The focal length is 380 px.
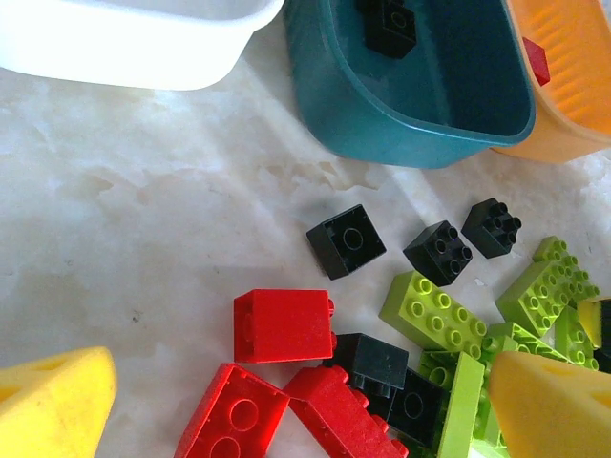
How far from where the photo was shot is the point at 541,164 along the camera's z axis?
14.10 inches

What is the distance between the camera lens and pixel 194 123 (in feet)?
0.698

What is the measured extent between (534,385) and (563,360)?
0.232 metres

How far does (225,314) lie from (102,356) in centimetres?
10.1

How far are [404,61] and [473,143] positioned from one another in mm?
124

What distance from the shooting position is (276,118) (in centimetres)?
23.8

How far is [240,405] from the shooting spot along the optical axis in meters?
0.162

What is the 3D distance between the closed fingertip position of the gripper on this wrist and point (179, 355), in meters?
0.102

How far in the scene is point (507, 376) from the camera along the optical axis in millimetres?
87

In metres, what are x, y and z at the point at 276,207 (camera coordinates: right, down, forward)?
(-0.013, -0.014, 0.220)

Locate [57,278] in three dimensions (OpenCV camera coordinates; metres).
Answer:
(-0.106, 0.020, 0.163)

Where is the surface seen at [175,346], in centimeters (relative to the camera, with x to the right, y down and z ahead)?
(-5.8, 5.4, 17.5)

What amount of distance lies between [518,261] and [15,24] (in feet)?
1.126

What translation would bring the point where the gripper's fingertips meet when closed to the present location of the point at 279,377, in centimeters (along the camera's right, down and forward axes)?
(-1.1, 4.0, 9.8)

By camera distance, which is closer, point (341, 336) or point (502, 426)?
point (502, 426)

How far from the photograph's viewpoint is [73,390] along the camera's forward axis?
79 mm

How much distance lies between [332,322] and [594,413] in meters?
0.156

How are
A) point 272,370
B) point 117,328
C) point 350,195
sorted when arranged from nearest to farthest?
point 117,328 → point 272,370 → point 350,195

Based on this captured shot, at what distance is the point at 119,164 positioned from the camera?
18.8 centimetres

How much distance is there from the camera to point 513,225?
0.274 m

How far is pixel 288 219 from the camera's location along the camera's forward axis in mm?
221

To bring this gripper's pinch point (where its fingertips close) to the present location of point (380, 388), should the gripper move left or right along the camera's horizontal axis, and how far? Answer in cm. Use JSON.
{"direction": "right", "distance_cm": 3.9}

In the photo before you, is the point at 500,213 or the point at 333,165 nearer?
the point at 333,165

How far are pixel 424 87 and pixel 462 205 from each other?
4.04 inches

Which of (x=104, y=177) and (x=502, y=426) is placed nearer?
(x=502, y=426)

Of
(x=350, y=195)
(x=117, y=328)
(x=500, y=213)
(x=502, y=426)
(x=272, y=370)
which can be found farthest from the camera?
(x=500, y=213)

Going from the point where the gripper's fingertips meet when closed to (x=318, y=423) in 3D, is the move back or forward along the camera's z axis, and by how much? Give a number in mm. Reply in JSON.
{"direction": "forward", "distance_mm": 83}
